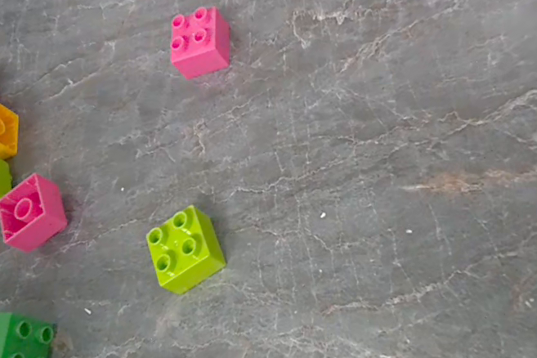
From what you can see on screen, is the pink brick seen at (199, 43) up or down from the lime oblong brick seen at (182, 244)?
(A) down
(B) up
B
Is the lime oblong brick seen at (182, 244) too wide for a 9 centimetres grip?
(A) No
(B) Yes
A
